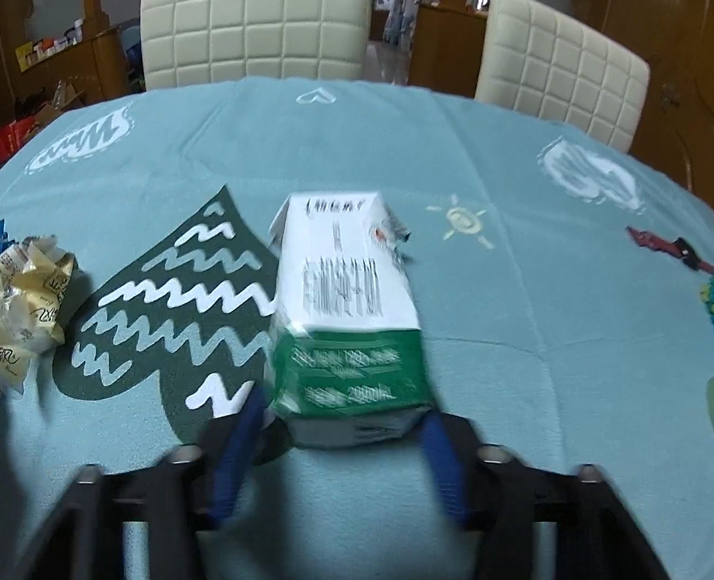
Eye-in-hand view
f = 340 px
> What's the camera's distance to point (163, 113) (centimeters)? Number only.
30.4
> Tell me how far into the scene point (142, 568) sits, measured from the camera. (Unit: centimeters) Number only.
7.4
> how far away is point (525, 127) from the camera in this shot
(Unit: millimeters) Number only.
355
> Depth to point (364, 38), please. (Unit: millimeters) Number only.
420
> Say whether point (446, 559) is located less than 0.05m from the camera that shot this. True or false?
False
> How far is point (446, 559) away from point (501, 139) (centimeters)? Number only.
35.7
